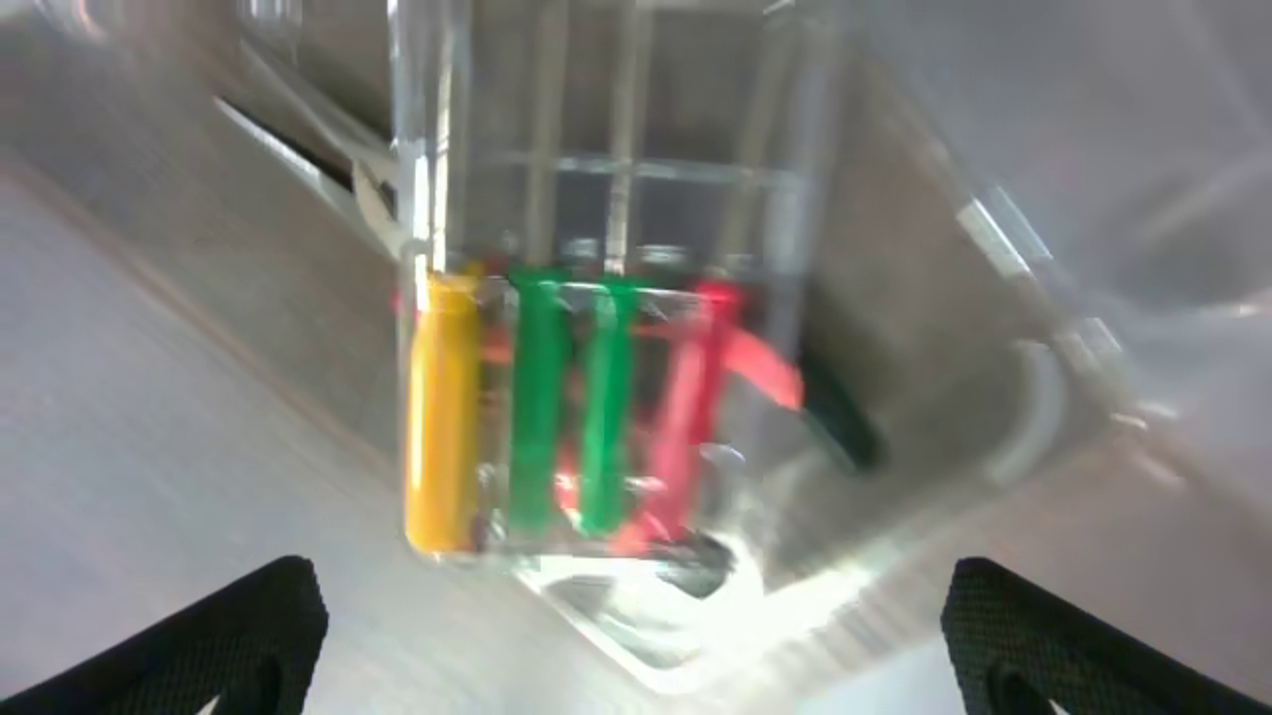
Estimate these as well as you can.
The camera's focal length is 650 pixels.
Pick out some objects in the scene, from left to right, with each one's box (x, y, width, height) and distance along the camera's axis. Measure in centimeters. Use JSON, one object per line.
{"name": "clear plastic case", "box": [392, 0, 451, 568], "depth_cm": 14.7}
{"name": "yellow handle screwdriver", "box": [405, 274, 76, 280], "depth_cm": 12.0}
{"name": "green handle screwdriver", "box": [507, 0, 63, 534], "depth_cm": 12.5}
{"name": "green handle screwdriver", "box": [578, 2, 74, 536], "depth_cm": 13.0}

